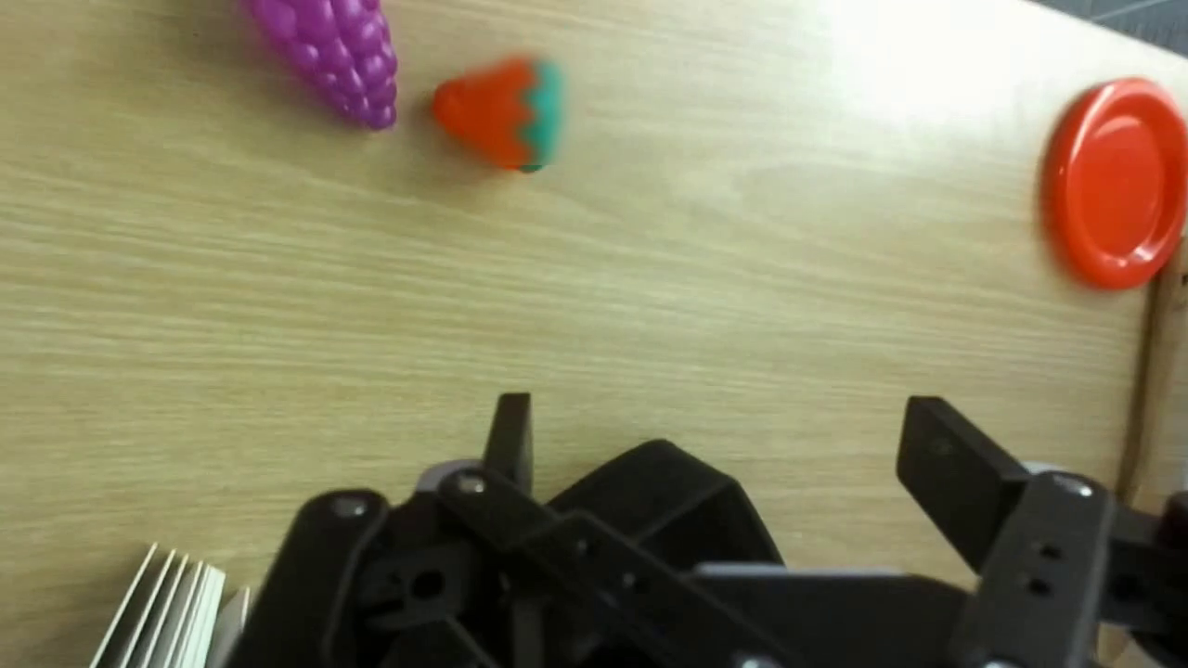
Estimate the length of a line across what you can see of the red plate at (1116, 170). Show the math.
Real size ≈ 13.2 cm
Opposite edges: (1116, 81), (1116, 289)
Apparent size = 289 − 81 = 208 px
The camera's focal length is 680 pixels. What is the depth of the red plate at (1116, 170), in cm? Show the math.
Distance = focal length × real size / apparent size = 680 × 13.2 / 208 = 43.2 cm
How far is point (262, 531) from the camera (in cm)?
26.9
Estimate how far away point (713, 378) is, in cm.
34.5
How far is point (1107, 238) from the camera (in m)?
0.448
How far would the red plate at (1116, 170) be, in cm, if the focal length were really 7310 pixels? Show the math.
Distance = focal length × real size / apparent size = 7310 × 13.2 / 208 = 463.9 cm
